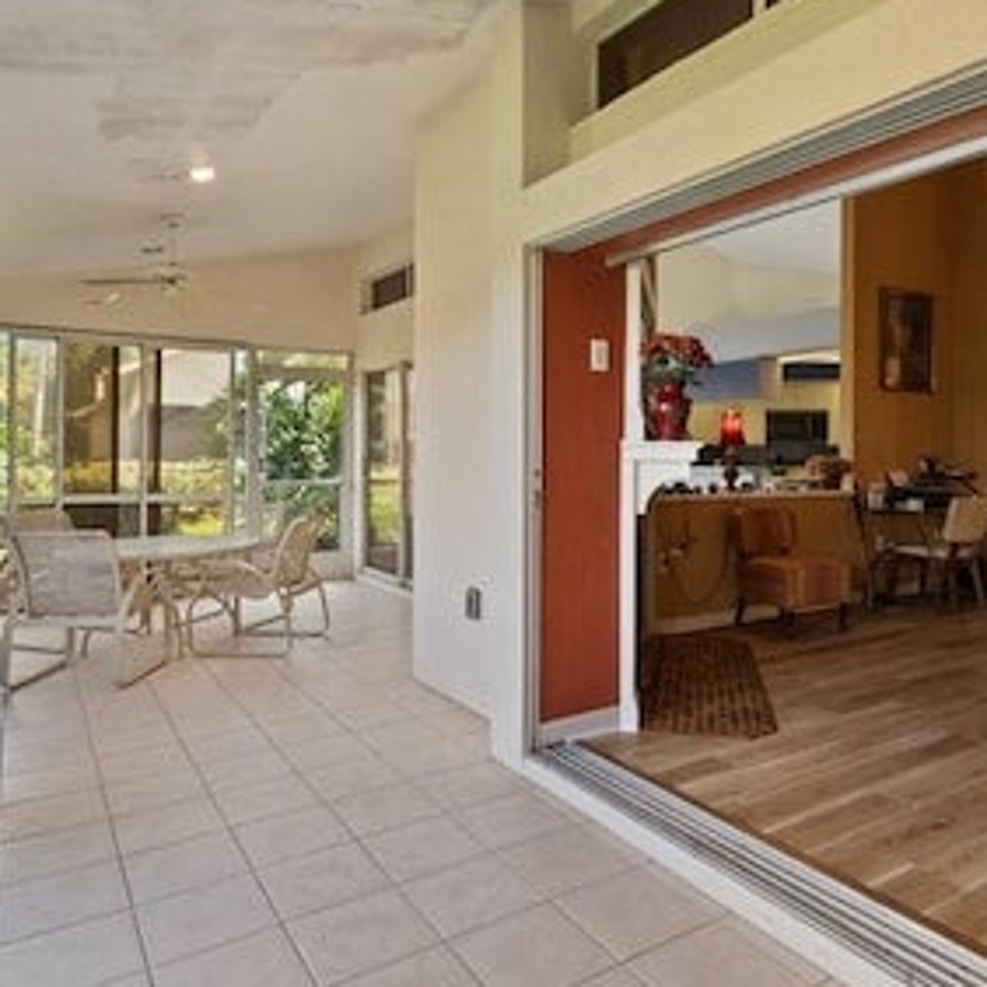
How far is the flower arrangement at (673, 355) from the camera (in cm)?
364.5
